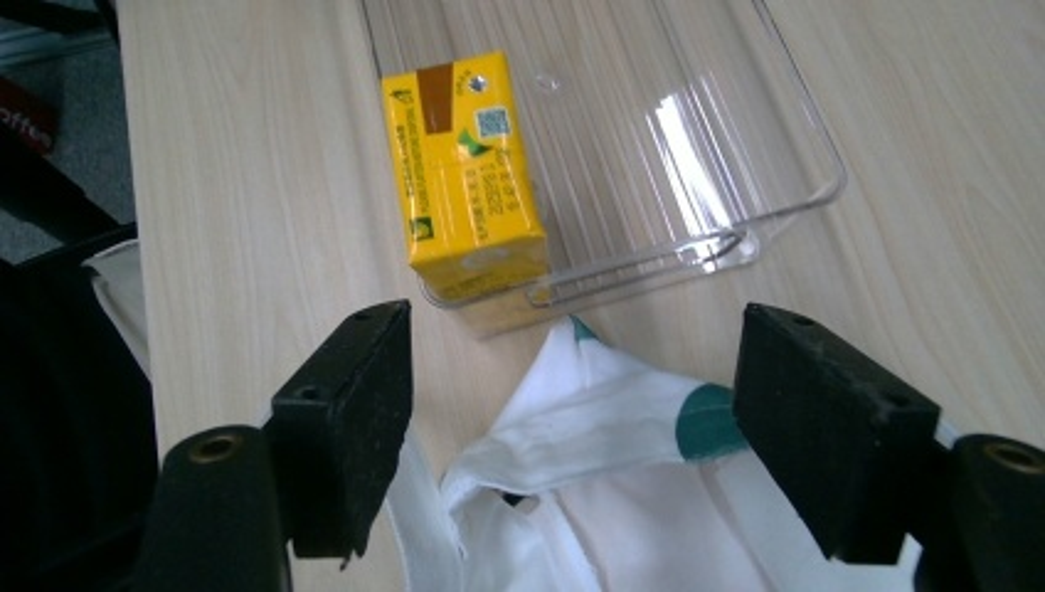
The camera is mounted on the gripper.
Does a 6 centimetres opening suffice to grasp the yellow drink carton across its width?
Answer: Yes.
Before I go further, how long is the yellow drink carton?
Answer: 7.3 centimetres.
